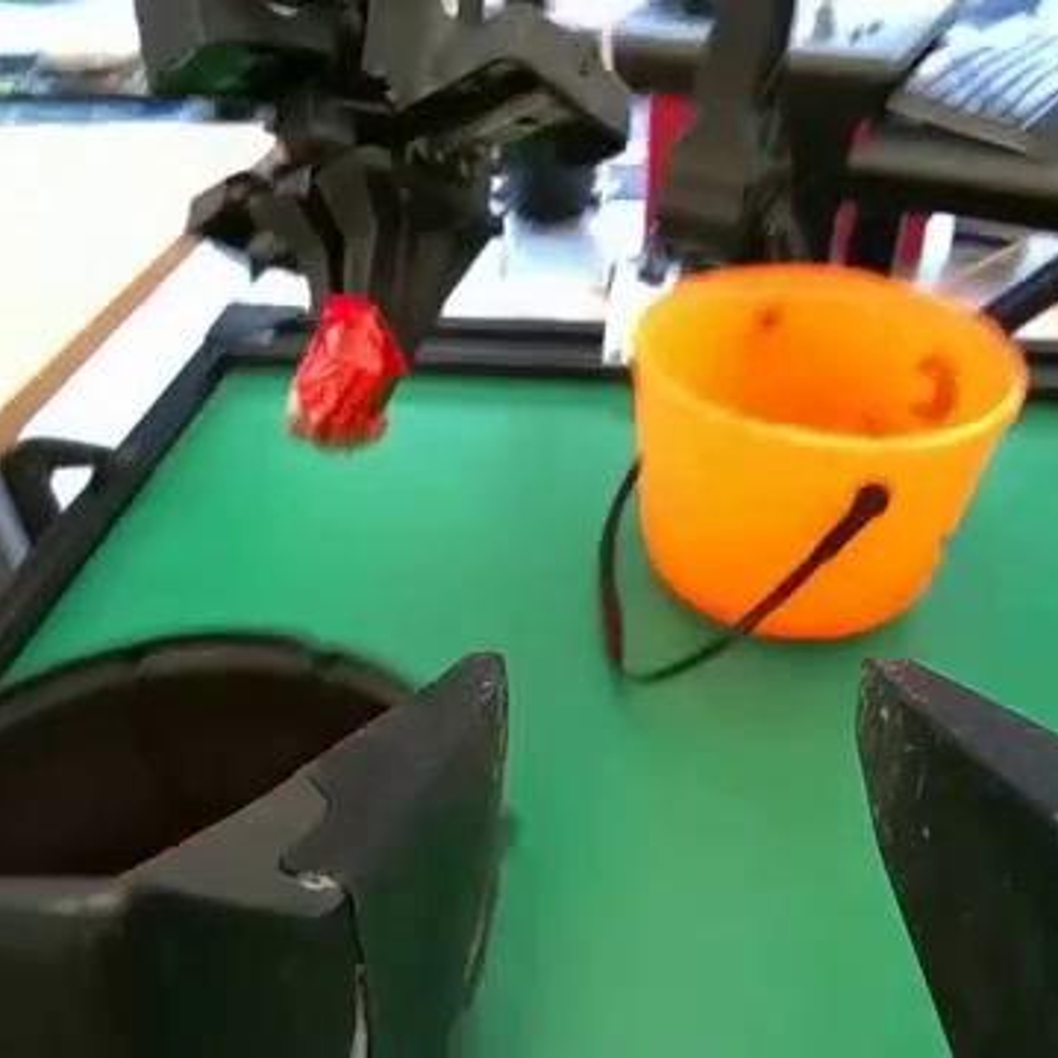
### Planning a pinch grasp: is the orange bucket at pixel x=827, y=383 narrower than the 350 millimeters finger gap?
yes

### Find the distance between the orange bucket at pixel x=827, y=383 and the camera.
about 532 millimeters

